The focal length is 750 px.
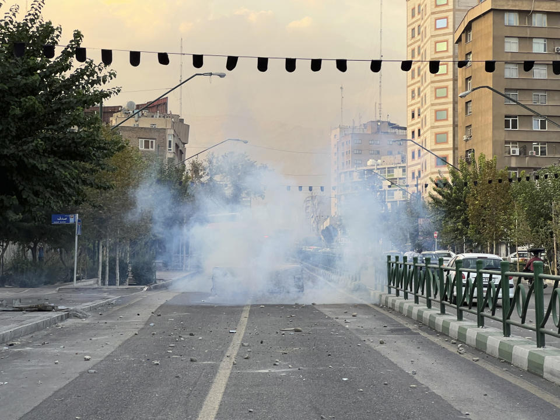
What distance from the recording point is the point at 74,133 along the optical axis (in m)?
16.5

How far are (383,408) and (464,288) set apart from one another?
6.10 m

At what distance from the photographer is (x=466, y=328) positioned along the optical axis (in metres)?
11.5

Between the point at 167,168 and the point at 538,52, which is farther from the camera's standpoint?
the point at 538,52

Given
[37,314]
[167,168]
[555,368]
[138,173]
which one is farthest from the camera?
[167,168]

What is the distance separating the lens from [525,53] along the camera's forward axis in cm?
6981

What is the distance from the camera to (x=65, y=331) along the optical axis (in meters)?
13.8

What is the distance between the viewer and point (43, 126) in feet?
53.4

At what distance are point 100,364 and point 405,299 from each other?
9.85 metres

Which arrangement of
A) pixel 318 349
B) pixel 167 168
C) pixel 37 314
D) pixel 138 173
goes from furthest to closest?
pixel 167 168 > pixel 138 173 > pixel 37 314 > pixel 318 349

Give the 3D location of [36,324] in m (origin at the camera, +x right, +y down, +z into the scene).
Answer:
(-4.58, 2.15, 14.05)

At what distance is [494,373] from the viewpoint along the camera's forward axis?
8.53 metres

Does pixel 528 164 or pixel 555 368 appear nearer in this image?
pixel 555 368

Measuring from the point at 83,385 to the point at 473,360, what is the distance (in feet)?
15.9

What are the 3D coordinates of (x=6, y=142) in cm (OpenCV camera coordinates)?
(-562, -140, 1533)

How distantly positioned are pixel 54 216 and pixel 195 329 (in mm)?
14973

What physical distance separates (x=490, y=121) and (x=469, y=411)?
64.9 metres

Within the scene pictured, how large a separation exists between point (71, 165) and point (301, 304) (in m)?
7.14

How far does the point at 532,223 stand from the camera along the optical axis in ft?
134

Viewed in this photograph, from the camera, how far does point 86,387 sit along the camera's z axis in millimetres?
7711

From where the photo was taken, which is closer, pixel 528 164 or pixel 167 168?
pixel 167 168

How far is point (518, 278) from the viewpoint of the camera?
388 inches

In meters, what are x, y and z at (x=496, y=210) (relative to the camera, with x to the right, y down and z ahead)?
(13.13, 0.05, 45.25)
